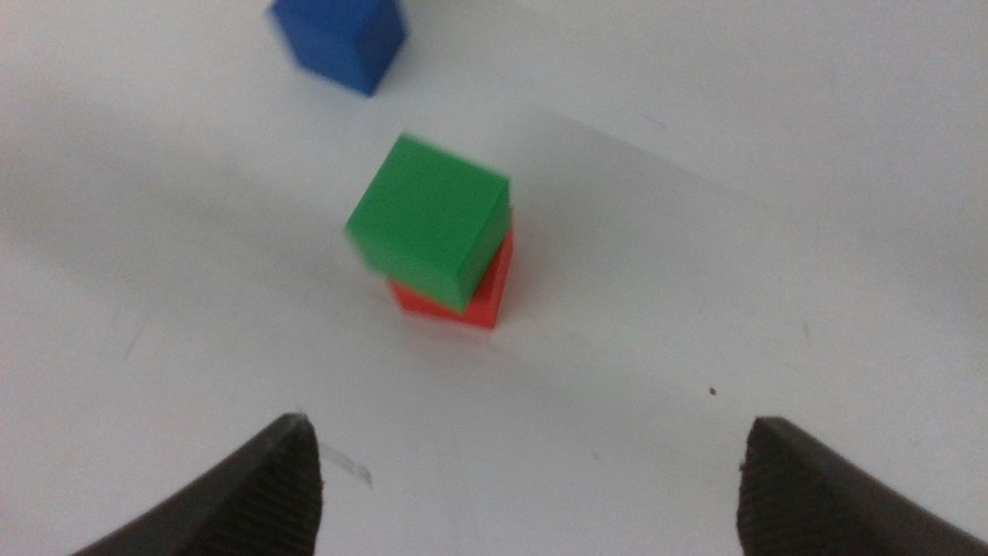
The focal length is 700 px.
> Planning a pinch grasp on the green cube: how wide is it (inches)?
2.6
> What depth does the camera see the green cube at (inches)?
11.4
